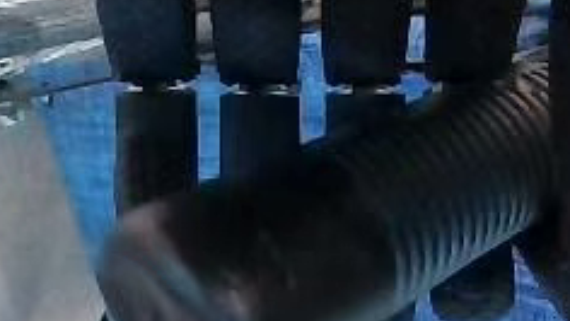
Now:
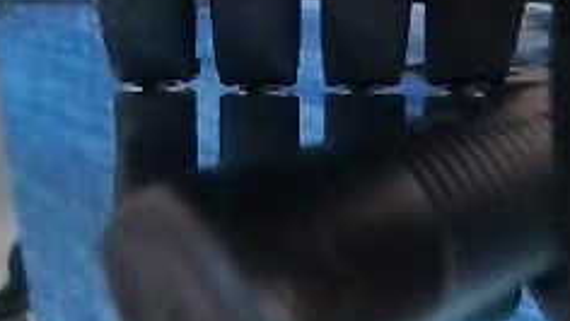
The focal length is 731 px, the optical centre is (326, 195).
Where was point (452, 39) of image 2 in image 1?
on the gripper
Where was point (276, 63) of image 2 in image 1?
on the gripper
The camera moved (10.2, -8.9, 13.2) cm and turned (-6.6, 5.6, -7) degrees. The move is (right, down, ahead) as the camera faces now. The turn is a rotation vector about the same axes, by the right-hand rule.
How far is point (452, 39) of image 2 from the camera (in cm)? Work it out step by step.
Same point in image 1: it moves with the camera, so can't triangulate
Depth ≈ 12.1 cm
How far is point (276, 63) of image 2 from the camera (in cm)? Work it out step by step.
Same point in image 1: it moves with the camera, so can't triangulate
Depth ≈ 13.9 cm
